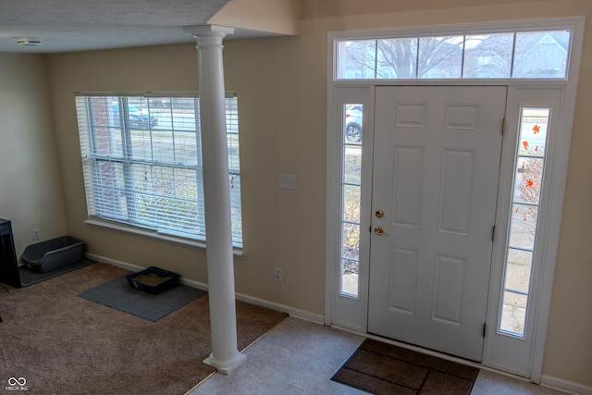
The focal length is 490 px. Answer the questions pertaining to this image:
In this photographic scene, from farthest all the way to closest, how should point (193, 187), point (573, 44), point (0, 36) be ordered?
point (193, 187)
point (0, 36)
point (573, 44)

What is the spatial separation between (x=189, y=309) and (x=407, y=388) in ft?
6.32

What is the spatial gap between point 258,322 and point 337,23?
7.62ft

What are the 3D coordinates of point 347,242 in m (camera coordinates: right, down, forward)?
(0.39, 0.34, 3.69)

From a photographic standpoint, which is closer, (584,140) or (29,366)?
(584,140)

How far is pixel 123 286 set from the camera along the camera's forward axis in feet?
14.9

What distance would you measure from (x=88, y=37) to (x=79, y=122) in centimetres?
178

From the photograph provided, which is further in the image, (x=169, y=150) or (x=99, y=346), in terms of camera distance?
(x=169, y=150)

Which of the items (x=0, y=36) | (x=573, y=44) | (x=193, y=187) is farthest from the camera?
(x=193, y=187)

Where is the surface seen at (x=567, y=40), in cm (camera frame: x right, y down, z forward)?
(151, -87, 271)

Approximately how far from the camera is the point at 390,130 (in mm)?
3303

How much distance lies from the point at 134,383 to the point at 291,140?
1.99 meters

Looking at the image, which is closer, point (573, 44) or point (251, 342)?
point (573, 44)

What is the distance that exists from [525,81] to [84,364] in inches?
132

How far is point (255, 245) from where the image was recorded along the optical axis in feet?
13.4

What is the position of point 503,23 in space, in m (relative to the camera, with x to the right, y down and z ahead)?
(1.19, -1.00, 2.80)

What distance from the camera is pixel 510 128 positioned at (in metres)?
2.92

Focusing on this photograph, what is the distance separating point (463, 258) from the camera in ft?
10.6

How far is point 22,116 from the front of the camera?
4852 mm

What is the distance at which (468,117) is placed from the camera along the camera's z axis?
303 cm

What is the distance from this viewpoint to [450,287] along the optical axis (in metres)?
3.31

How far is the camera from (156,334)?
3.71 m

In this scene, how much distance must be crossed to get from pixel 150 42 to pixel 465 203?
2641 millimetres
